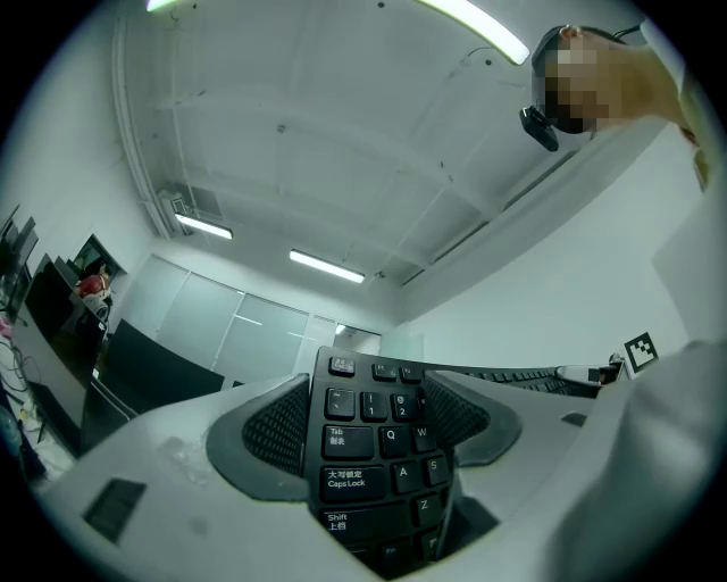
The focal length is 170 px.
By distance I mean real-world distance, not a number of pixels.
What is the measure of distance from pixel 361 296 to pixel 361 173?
7.220ft

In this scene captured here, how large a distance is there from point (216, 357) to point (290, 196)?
106.31 inches

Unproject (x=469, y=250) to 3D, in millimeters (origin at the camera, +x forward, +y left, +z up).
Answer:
(2401, -1568, 606)

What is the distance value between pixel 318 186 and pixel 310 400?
2.72m

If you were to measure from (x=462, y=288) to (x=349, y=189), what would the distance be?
213.9 centimetres

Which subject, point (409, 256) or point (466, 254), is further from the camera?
point (409, 256)

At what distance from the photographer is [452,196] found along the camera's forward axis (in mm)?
2038

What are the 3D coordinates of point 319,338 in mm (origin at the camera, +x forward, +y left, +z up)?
(2742, 812, -812)

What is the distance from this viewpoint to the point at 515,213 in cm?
169.3

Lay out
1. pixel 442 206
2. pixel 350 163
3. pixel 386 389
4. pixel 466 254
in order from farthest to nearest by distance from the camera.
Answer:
1. pixel 466 254
2. pixel 442 206
3. pixel 350 163
4. pixel 386 389

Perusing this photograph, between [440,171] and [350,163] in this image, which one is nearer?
[440,171]

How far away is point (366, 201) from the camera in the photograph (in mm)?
2341

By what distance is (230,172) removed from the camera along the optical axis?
194.4cm

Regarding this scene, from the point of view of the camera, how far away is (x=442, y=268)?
9.581 ft

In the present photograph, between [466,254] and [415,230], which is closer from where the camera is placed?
[466,254]

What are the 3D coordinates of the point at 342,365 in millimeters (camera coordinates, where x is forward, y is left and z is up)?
(97, 16, -46)

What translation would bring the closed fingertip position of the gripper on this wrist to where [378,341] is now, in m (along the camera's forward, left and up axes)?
(3.201, -0.198, -0.979)

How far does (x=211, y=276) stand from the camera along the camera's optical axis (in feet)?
7.78

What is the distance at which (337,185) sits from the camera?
217.0cm

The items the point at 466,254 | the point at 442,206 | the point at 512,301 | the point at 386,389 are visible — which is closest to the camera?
the point at 386,389

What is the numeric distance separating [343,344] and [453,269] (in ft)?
7.63

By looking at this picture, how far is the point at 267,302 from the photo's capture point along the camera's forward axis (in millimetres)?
2635

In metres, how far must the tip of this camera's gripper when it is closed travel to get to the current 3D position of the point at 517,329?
1.79

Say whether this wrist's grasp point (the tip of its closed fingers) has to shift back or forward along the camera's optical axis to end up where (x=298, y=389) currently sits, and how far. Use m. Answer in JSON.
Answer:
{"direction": "back", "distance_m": 0.039}

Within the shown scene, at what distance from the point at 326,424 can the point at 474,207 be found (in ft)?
9.33

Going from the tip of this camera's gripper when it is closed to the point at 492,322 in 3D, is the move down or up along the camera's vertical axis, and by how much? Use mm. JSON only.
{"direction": "down", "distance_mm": 285}

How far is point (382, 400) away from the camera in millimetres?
86
